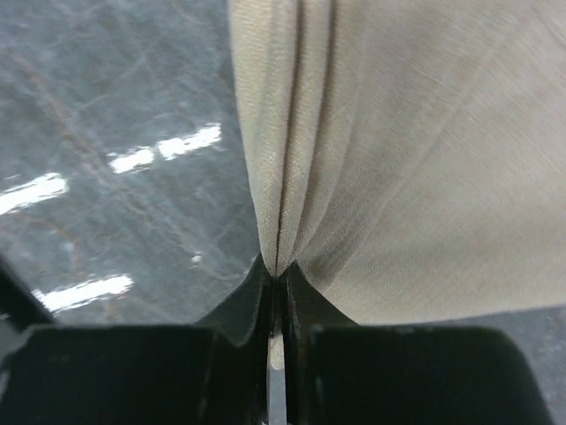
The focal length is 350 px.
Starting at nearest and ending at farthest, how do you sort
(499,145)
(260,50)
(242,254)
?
(260,50) < (499,145) < (242,254)

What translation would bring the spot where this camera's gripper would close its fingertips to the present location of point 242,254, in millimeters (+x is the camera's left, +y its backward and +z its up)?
(15, -6, 2)

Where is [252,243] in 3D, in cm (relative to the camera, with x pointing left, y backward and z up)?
(1.3, -15.2, -1.3)

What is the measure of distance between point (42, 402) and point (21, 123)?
12.8cm

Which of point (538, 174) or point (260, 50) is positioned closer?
point (260, 50)

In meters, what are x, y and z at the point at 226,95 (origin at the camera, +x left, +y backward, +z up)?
(0.019, -0.121, 0.041)

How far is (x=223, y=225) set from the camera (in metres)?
0.147

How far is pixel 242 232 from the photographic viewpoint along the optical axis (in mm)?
149

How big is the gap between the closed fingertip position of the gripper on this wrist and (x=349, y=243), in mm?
32

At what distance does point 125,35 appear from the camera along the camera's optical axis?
111 mm

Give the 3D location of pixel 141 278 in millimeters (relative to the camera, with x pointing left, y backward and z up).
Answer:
(65, -160, -30)

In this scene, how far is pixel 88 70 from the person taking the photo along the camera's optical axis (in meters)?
0.116

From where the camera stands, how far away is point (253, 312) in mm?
85

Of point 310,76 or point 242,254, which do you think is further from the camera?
point 242,254

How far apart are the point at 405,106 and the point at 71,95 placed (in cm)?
11.7

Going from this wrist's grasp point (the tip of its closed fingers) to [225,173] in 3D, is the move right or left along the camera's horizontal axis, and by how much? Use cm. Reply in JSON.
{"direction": "left", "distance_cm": 2.0}

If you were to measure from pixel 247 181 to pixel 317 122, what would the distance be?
0.121ft

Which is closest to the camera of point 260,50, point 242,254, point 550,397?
point 260,50

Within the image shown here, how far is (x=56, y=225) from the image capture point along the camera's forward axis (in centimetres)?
14.5

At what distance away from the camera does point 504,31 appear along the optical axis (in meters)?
0.112

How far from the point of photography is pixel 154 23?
109mm

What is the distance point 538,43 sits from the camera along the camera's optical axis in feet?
0.374

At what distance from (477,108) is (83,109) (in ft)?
0.461

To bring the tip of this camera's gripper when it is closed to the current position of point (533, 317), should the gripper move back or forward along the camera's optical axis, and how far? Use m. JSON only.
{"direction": "forward", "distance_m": 0.031}

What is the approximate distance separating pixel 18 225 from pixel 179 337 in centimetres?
15.0

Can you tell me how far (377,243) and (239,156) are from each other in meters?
0.068

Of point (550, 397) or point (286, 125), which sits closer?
point (286, 125)
